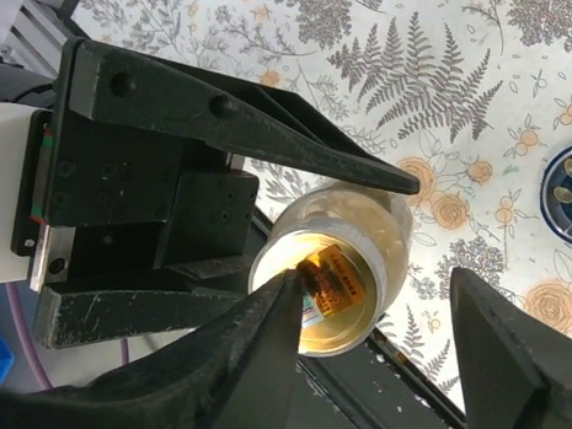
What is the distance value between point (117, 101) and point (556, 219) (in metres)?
0.305

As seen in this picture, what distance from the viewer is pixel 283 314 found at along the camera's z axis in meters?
0.121

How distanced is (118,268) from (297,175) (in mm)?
287

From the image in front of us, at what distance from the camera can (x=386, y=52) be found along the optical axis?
0.443 meters

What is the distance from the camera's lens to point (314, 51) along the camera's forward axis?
484 millimetres

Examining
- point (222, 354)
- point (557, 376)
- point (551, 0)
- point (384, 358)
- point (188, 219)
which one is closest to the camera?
point (557, 376)

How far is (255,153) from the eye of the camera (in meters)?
0.194

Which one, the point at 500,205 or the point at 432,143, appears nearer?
the point at 500,205

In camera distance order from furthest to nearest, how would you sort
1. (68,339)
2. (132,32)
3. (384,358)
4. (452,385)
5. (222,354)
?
(132,32) > (384,358) > (452,385) > (68,339) > (222,354)

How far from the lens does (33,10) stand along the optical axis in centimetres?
72.0

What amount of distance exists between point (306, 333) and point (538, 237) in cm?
27.7

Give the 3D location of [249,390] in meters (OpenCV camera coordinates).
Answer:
(-0.006, 0.030, 0.092)

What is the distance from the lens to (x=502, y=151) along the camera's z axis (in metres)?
0.386

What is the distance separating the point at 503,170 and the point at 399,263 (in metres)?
0.250

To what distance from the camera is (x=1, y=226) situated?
18.8cm

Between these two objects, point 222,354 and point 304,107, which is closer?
point 222,354

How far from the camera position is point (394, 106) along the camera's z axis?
1.437 ft

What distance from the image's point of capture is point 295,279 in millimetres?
136

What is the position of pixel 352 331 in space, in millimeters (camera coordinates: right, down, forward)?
(20, 34, 156)

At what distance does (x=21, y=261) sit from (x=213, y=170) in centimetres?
7.8

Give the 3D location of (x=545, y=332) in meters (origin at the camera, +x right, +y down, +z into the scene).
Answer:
(0.046, 0.021, 0.088)

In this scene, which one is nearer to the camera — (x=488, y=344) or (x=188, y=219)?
(x=488, y=344)

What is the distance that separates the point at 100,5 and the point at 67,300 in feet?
1.817
